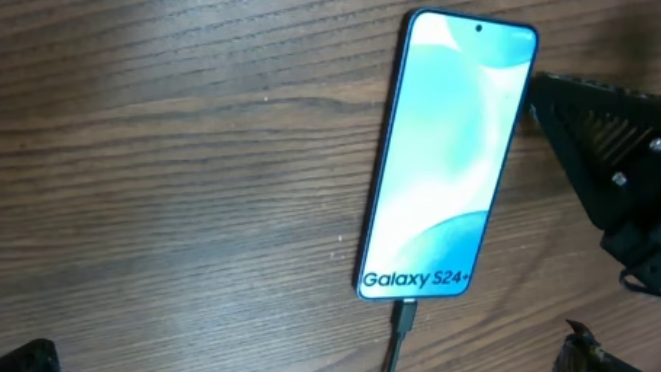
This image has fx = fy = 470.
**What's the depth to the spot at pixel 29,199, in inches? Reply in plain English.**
The spot at pixel 29,199 lies at roughly 7.8 inches from the camera.

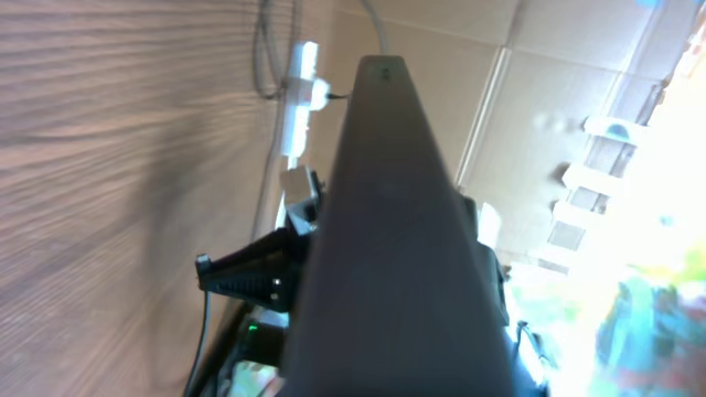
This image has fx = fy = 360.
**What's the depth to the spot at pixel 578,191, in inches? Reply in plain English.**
The spot at pixel 578,191 lies at roughly 39.7 inches from the camera.

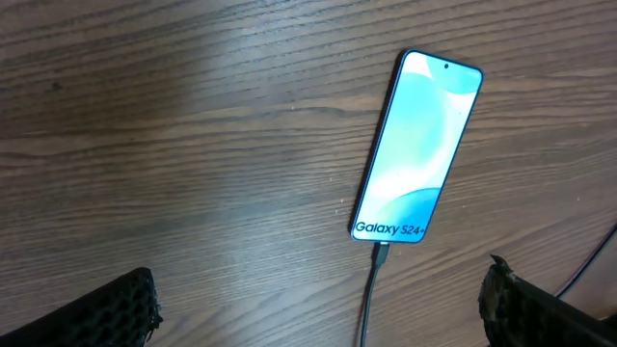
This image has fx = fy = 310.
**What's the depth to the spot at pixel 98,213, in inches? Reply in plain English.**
The spot at pixel 98,213 lies at roughly 8.3 inches from the camera.

